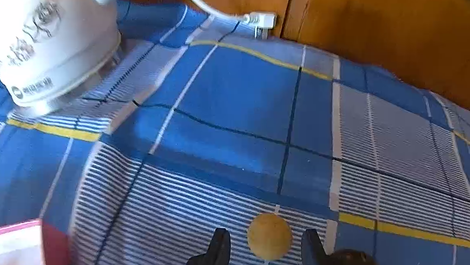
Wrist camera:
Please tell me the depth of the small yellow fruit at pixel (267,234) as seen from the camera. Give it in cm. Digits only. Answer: 13.4
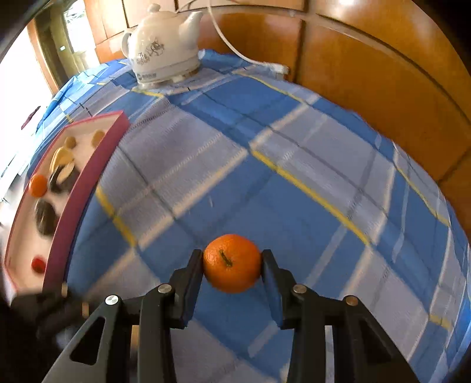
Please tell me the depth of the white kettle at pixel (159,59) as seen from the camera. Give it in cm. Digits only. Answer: 23.2
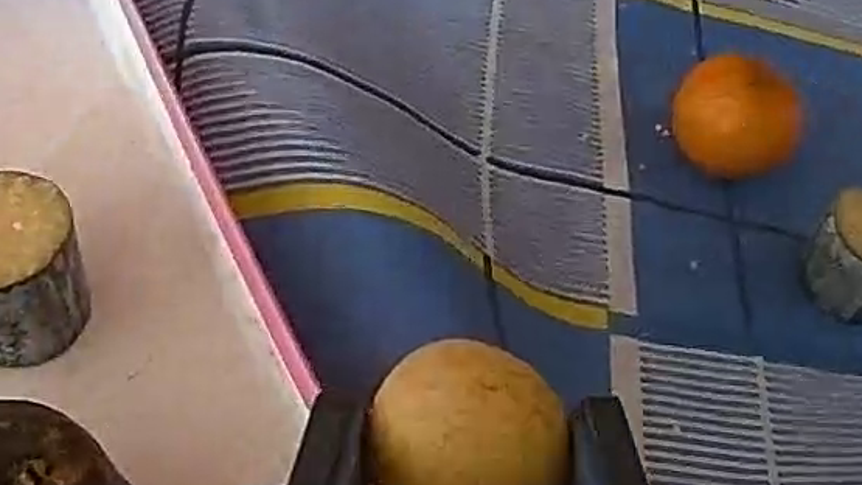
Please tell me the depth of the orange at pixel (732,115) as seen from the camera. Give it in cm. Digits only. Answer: 27.1
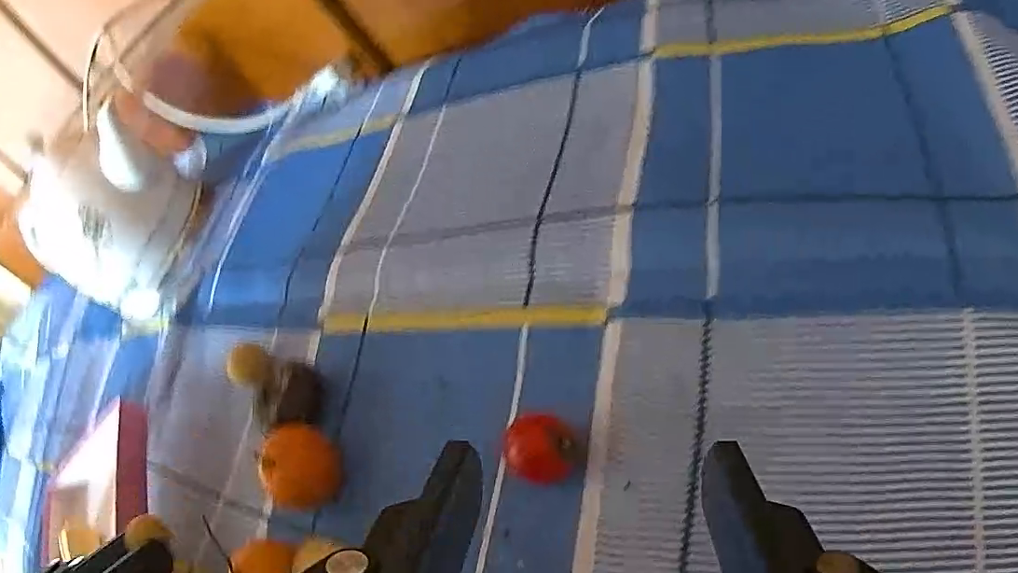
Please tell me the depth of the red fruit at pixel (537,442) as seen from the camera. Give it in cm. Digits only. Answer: 18.9
